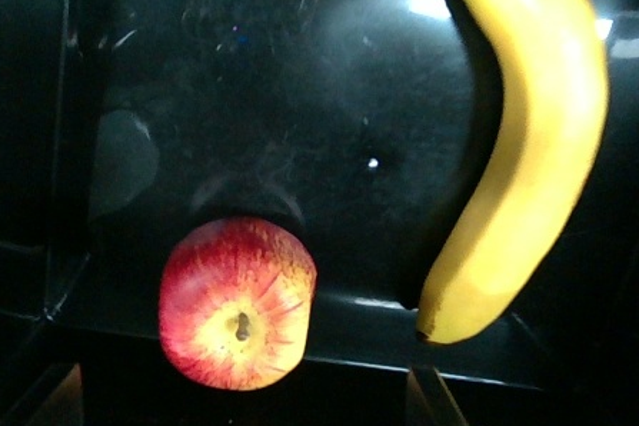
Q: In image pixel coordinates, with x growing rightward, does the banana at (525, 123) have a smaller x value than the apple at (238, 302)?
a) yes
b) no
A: b
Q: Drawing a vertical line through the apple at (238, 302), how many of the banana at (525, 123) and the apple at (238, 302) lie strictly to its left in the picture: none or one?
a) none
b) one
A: a
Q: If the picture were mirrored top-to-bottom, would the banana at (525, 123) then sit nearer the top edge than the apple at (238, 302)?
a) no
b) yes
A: a
